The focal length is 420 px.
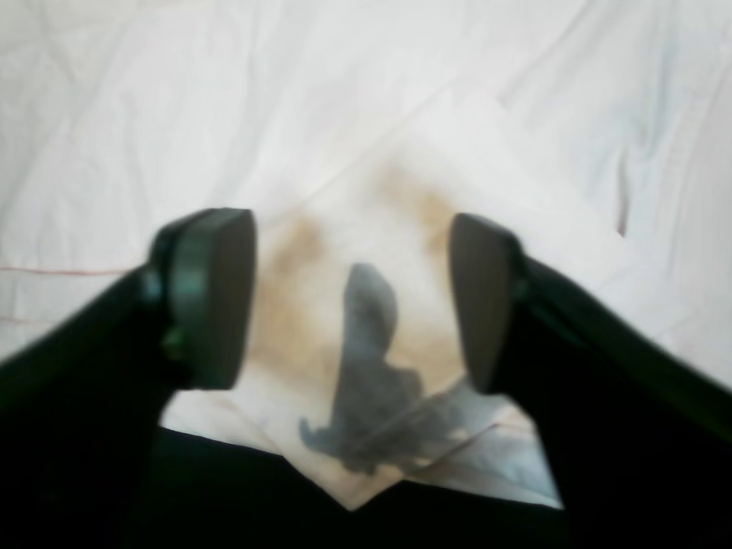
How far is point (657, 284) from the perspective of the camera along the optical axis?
18.1 centimetres

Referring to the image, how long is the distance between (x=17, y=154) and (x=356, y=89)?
9.40 inches

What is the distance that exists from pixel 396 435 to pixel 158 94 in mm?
229

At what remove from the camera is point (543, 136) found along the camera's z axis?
186 mm

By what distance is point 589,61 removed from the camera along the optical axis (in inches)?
7.08

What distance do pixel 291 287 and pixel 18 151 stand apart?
0.219 m

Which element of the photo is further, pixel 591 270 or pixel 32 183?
pixel 32 183

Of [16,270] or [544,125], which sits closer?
[544,125]

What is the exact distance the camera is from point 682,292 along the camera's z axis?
0.590 feet

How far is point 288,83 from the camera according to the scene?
21.3 centimetres

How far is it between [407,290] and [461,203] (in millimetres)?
48

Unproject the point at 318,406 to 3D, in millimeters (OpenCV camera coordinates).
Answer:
(-25, 70, 220)

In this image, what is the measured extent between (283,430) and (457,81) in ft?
0.654

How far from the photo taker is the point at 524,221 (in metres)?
0.189

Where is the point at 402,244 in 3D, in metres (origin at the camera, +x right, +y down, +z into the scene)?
(0.018, -0.015, 0.203)

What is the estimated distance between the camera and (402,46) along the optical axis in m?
0.200

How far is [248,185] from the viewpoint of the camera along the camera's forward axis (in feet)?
0.733

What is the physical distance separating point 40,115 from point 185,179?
122mm

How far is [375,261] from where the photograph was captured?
20.7 centimetres

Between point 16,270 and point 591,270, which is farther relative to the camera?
point 16,270

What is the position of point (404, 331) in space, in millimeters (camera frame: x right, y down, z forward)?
(18, 28, 205)
